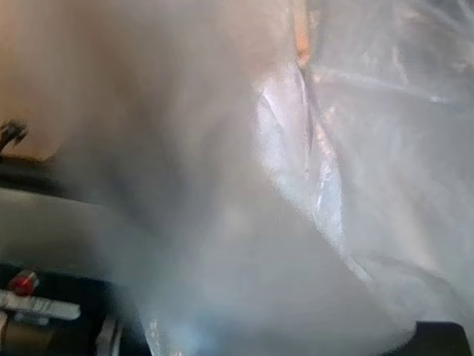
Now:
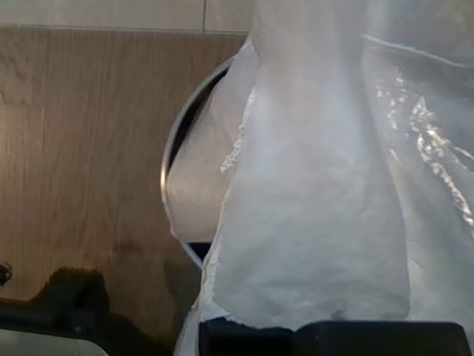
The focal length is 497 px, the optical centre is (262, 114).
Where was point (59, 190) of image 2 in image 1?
[70, 41]
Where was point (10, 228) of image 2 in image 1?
[23, 80]
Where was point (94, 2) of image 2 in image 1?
out of view
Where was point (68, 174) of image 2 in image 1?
[79, 23]
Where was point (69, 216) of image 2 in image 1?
[84, 69]
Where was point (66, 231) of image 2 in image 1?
[82, 85]
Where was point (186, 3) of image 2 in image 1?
out of view
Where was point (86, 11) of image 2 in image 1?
out of view
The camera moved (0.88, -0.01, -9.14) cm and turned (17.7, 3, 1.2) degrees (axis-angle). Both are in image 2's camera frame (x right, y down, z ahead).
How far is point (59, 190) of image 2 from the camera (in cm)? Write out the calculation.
In image 1: (70, 41)
Lens distortion: small
With the camera's turn undone = (70, 41) rotated by (-17.7, -3, -1.2) degrees = (39, 200)
Disparity in x = 39 − 59 = -20 px
Pixels from centre = 39 − 262 = -223 px
Depth = (focal length × move right − pixels from centre × move ahead) ÷ disparity = (497 × 0.88 − (-223) × (-9.14)) ÷ (-20) = (437.36 − 2038.22) ÷ (-20) = -1600.86 ÷ (-20) = 80.0 cm
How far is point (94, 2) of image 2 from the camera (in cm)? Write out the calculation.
In image 1: out of view, so can't triangulate
Depth by eye ≈ 80.9 cm
